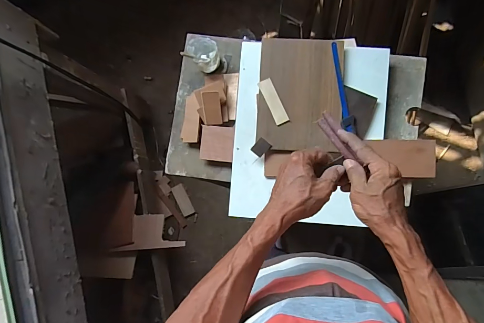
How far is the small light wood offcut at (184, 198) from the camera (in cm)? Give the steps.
Endpoints: (175, 185), (190, 216)
Physical size ≈ 15.1 cm
Size in pixels = √((190 − 175)² + (216 − 185)²) = 34 px
Focal length ≈ 300 px
Distance = focal length × physical size ÷ size in pixels = 300 × 15.1 ÷ 34 = 133.2 cm
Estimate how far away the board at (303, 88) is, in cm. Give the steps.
Endpoints: (296, 38), (296, 150)
Physical size ≈ 25.1 cm
Size in pixels = 150 − 38 = 112 px
Distance = focal length × physical size ÷ size in pixels = 300 × 25.1 ÷ 112 = 67.2 cm
